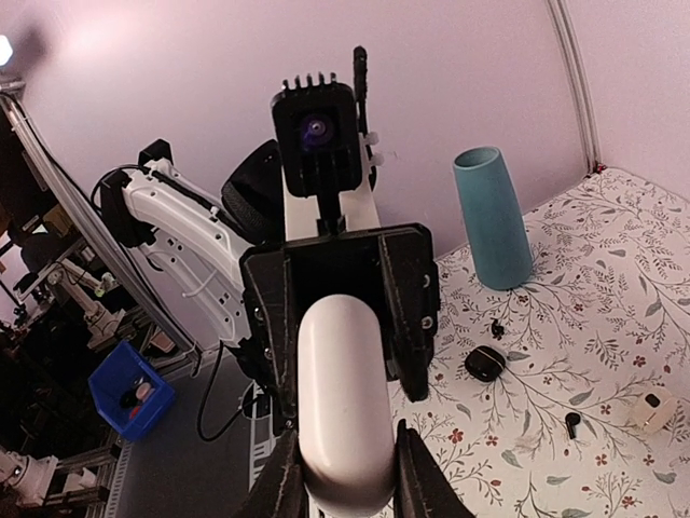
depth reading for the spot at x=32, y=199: 62.2 centimetres
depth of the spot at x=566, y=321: 44.5 centimetres
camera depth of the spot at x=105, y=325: 112.6 centimetres
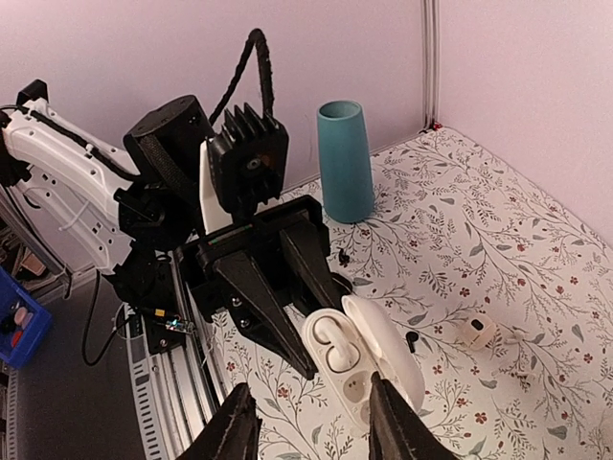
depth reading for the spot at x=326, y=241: 22.4 centimetres
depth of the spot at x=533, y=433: 29.6 centimetres
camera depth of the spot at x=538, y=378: 34.4 centimetres
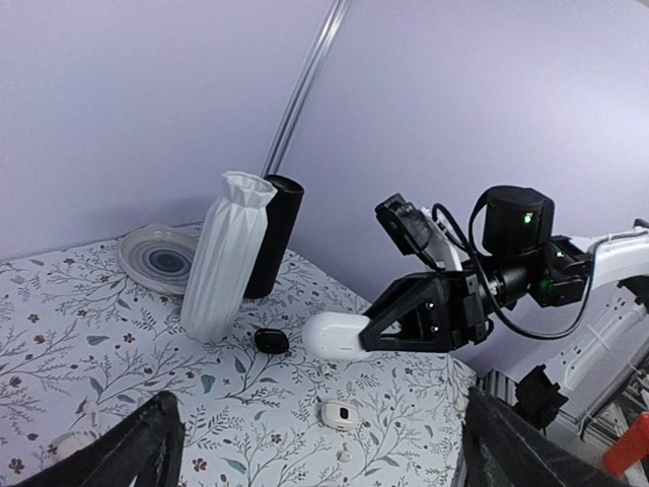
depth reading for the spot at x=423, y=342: 26.8 centimetres
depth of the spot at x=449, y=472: 40.4 centimetres
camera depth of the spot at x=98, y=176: 49.2 centimetres
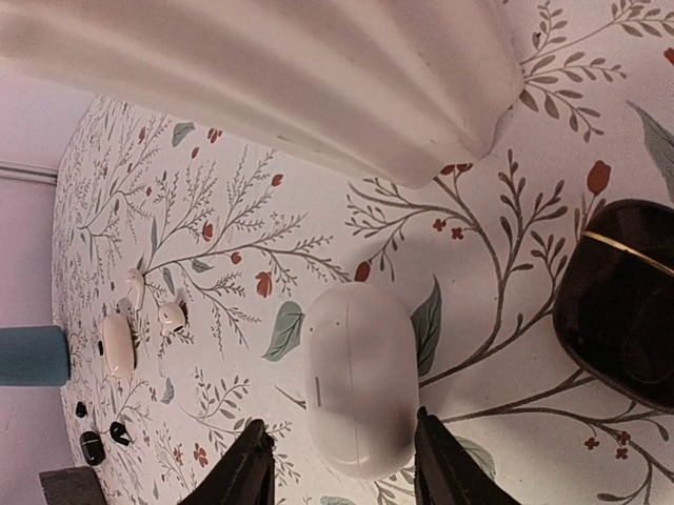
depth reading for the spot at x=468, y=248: 10.5 centimetres
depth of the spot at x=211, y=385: 18.1 centimetres
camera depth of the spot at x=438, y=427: 8.2 centimetres
